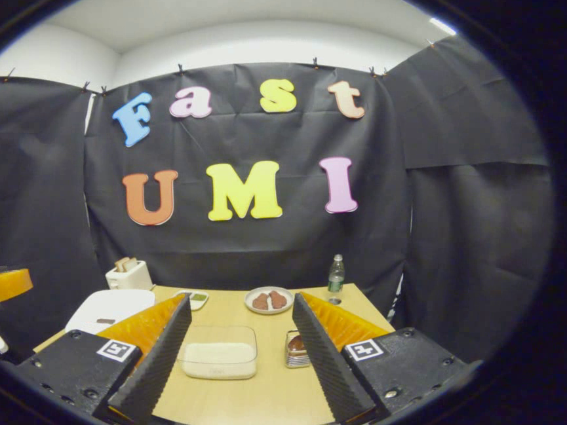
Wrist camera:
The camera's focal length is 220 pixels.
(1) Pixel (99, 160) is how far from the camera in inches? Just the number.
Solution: 29.6
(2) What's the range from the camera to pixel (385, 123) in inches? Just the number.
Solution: 43.4
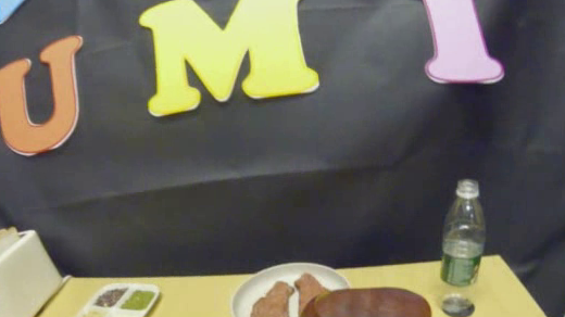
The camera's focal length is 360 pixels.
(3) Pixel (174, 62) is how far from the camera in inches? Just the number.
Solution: 27.9
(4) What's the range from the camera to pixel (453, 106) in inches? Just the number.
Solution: 26.0
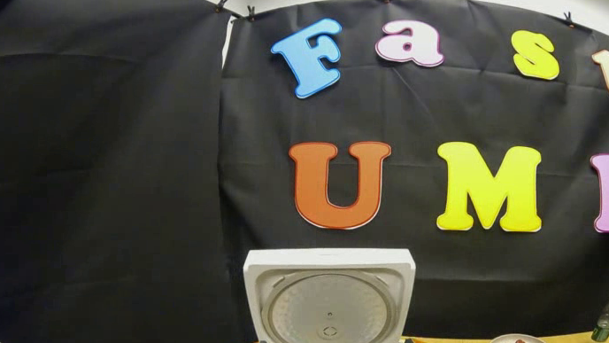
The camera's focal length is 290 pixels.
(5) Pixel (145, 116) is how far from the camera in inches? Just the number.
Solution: 28.6
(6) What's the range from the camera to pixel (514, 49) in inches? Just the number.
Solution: 26.2
